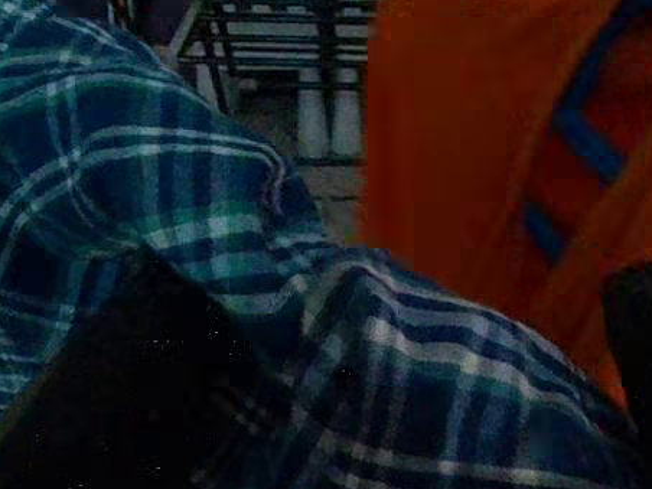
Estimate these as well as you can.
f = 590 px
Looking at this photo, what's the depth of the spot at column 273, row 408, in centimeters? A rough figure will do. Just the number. 8
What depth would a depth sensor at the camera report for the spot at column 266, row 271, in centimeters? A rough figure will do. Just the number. 8
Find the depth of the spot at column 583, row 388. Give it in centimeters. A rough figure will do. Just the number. 8
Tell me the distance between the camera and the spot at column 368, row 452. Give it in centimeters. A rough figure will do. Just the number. 7
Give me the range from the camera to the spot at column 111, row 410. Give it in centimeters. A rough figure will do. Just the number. 6
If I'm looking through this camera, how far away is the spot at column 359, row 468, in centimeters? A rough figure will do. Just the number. 7
